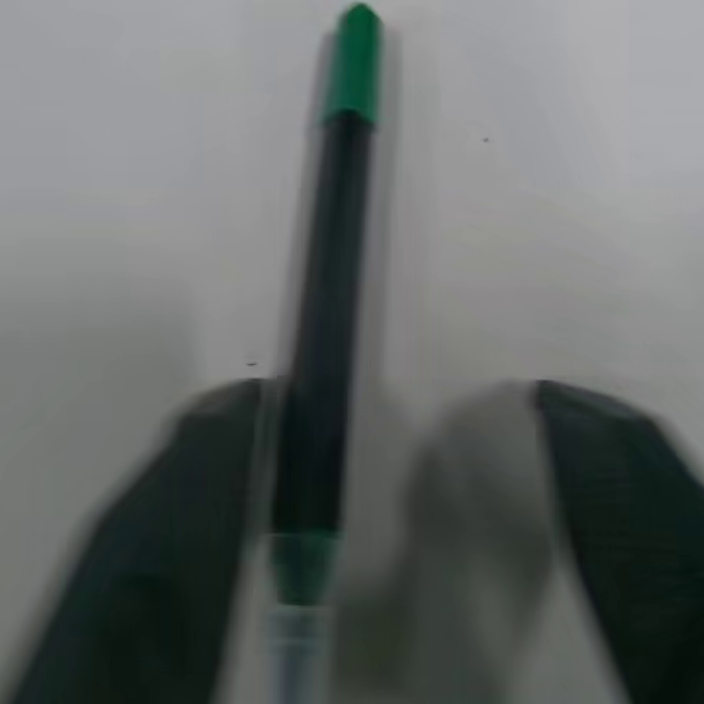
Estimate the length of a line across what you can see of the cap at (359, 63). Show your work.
True size ≈ 1.0 cm
Endpoints: (331, 61), (378, 65)
Apparent size = √((378 - 331)² + (65 - 61)²) = 47 px
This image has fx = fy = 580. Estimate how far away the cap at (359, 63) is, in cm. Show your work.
Distance = focal length × true size / apparent size = 580 × 1.0 / 47 = 12.3 cm
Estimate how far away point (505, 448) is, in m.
0.103
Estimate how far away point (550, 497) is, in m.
0.101
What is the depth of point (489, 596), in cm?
9.7
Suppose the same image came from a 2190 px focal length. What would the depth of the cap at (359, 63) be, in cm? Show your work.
Distance = focal length × true size / apparent size = 2190 × 1.0 / 47 = 46.6 cm
